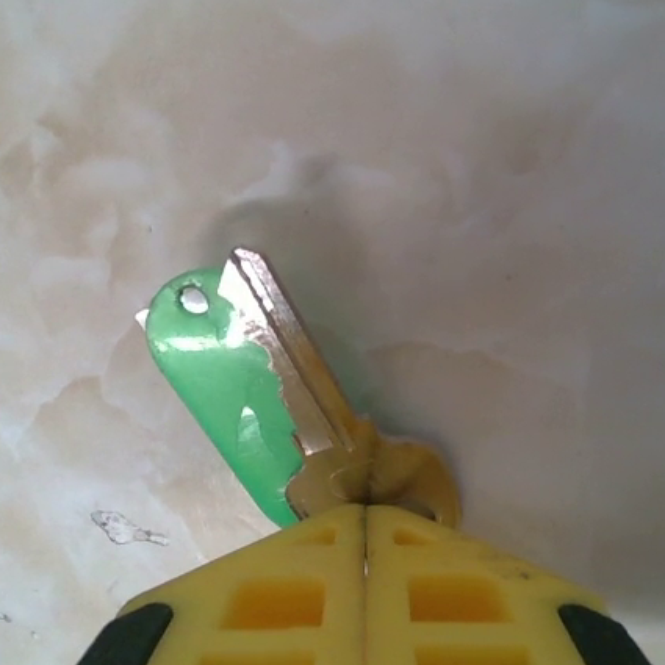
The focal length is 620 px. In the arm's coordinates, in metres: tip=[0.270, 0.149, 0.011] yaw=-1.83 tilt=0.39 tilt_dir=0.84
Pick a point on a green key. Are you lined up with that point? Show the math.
Green key: pixel (227, 391)
Spot straight below the gripper: (378, 520)
Offset right in the image ≈ -0.019 m
Offset up in the image ≈ 0.024 m
Image right, in the arm's axes = (cos(yaw), sin(yaw)) = (cos(-1.83), sin(-1.83)) = (-0.256, -0.967)
Image up, in the arm's axes = (-sin(yaw), cos(yaw)) = (0.967, -0.256)
Move = offset right × image right + offset up × image up = -0.019 × (-0.256, -0.967) + 0.024 × (0.967, -0.256) = (0.028, 0.012) m
Target = tip + move = (0.270, 0.149) + (0.028, 0.012) = (0.298, 0.161) m
Length of the move = √(0.028² + 0.012²) = 0.030 m
Lined up (within 0.02 m)? 0.030 ≥ 0.02, so no
